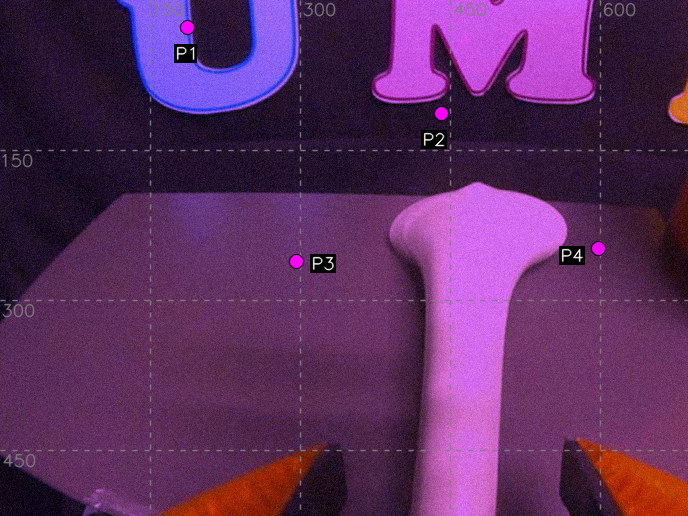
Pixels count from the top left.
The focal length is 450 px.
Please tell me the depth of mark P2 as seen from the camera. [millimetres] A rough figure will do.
683
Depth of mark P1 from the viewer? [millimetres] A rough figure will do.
611
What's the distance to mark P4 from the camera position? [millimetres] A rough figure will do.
290
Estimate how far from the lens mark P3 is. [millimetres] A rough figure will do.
325
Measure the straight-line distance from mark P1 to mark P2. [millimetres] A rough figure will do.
453
